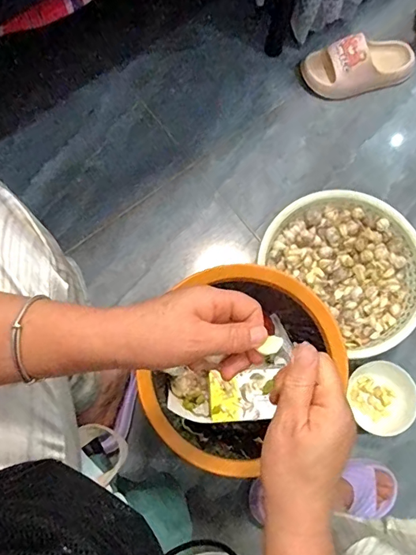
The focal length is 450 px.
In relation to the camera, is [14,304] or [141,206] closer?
[14,304]

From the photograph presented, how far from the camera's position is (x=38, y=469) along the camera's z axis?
1.383ft

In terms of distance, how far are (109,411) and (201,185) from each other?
478 millimetres

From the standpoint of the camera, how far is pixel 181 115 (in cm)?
97.8

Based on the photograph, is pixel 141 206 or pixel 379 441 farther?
pixel 141 206

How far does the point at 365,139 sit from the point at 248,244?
33.7 centimetres

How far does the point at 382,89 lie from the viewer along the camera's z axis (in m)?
0.99

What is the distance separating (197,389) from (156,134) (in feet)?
1.81

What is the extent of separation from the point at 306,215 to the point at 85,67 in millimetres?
578

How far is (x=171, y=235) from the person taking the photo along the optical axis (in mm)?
904

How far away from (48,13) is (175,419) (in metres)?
0.53

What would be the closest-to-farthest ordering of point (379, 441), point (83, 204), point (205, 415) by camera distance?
1. point (205, 415)
2. point (379, 441)
3. point (83, 204)

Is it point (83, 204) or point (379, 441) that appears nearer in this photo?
point (379, 441)

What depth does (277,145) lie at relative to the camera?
3.137 feet

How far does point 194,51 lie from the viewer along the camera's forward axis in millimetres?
1010

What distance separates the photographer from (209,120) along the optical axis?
976 mm

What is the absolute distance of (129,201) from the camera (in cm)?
92.5

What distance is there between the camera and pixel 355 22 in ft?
3.37

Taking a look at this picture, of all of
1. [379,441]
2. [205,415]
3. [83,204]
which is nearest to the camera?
[205,415]

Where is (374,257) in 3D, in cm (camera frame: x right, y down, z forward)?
(29.3, -3.4, 80.8)

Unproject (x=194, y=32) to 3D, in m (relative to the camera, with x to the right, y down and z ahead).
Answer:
(-0.030, -0.522, 1.014)

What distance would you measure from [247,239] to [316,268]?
6.11 inches

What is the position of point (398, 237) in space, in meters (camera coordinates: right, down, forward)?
(0.339, -0.069, 0.818)
